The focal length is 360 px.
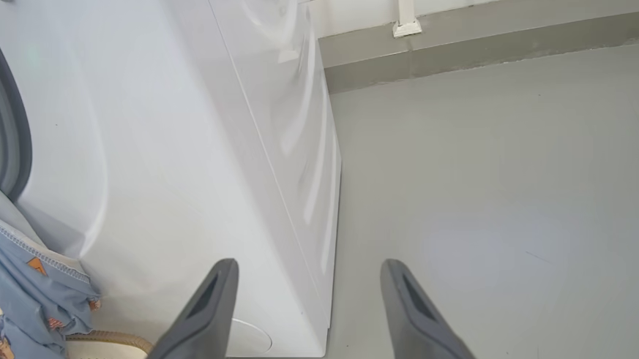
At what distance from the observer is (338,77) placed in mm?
948

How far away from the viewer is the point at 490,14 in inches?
37.44

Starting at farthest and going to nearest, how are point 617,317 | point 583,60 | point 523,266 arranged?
point 583,60, point 523,266, point 617,317

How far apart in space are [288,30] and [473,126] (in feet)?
1.559

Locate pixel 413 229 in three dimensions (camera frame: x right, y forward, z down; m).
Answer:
(0.146, 0.565, 0.080)

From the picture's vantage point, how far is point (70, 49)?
195 millimetres

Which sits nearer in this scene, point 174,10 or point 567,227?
point 174,10

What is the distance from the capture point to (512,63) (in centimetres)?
87.1

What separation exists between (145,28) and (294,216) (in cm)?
21.5

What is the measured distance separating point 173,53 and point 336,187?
463 millimetres

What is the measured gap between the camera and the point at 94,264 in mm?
322

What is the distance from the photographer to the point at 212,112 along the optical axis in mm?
219

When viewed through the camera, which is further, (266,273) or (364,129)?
(364,129)

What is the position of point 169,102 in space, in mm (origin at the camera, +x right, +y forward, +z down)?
(-88, 209, -45)

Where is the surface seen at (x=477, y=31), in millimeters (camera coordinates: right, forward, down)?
(372, 891, -348)

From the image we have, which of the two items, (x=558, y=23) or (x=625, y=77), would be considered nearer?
(x=625, y=77)

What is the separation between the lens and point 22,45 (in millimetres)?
208

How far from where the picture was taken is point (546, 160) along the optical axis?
608 mm

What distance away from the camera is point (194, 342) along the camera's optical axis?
0.237ft

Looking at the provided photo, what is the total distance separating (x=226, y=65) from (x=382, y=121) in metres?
0.616

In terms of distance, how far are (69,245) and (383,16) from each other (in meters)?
0.955

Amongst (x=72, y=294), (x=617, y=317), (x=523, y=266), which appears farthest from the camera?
(x=523, y=266)

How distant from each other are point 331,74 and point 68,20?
79.7 cm
